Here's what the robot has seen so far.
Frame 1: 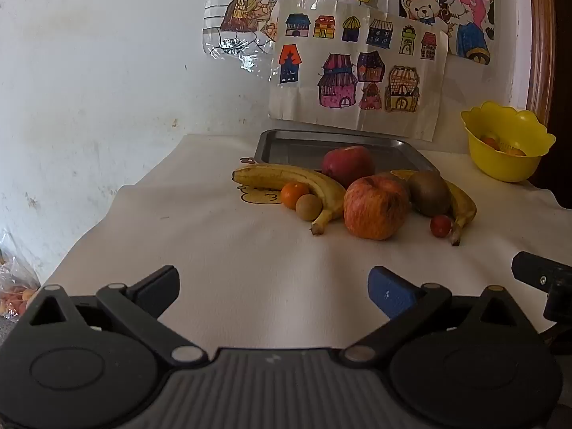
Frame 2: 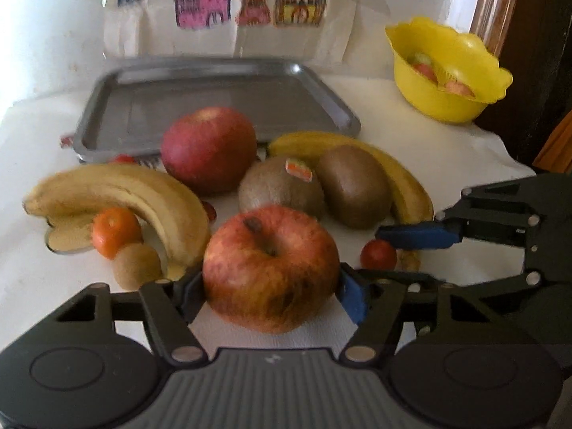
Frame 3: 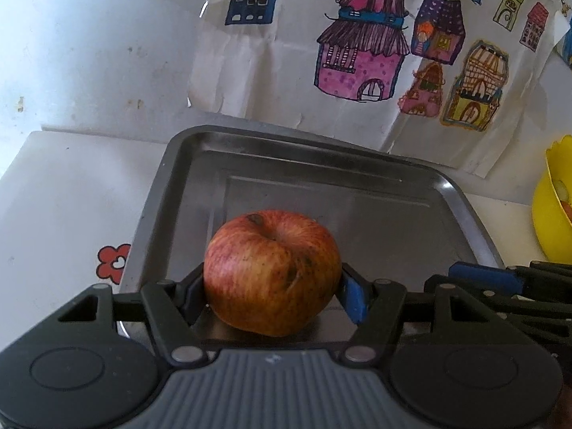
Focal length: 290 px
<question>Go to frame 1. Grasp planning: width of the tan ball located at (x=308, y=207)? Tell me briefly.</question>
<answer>Best guess: 2.7 cm.</answer>
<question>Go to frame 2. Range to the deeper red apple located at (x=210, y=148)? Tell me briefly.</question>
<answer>I'd say 18.7 cm.</answer>
